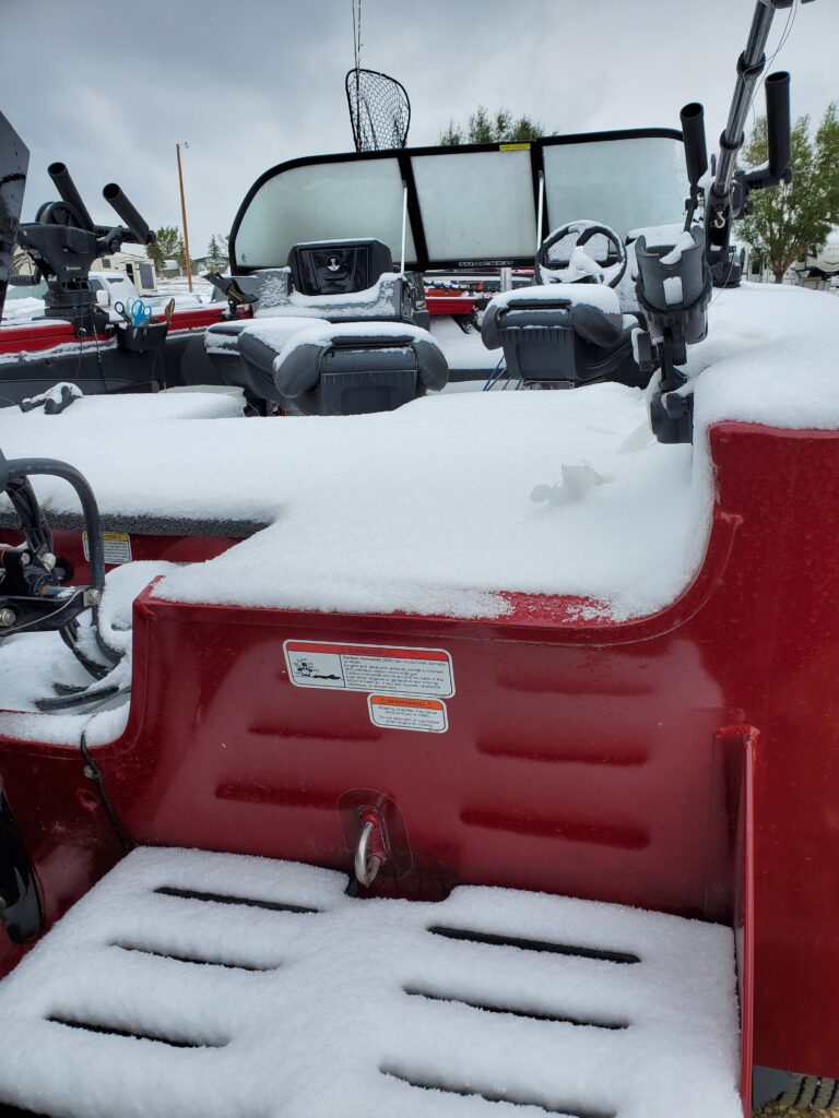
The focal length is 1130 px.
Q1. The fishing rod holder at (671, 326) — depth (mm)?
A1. 2020 mm.

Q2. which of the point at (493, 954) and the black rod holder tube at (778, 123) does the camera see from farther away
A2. The black rod holder tube at (778, 123).

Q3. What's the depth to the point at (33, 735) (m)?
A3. 2.01 m.

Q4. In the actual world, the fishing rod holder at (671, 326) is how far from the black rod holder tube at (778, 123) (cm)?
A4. 54 cm.

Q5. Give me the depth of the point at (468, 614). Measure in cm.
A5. 182 cm.

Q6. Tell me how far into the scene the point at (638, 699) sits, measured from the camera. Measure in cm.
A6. 180 cm.

